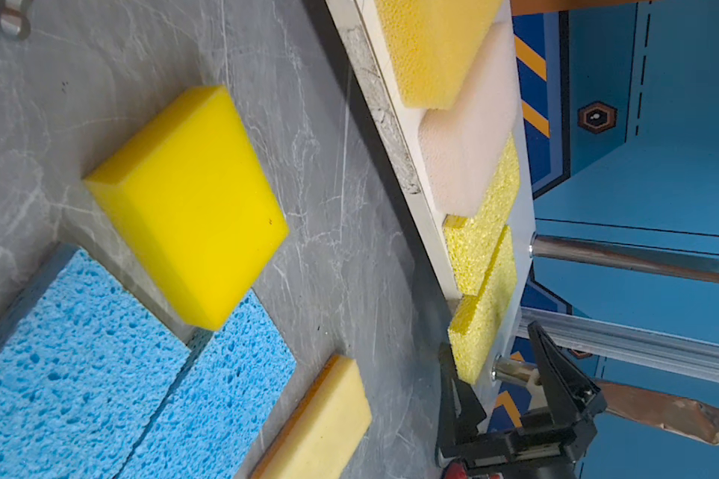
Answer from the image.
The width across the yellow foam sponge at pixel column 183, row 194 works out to 7 centimetres.
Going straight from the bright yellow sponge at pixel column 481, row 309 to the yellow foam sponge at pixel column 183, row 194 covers 30 centimetres.
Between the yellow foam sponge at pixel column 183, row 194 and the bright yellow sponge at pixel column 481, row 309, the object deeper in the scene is the bright yellow sponge.
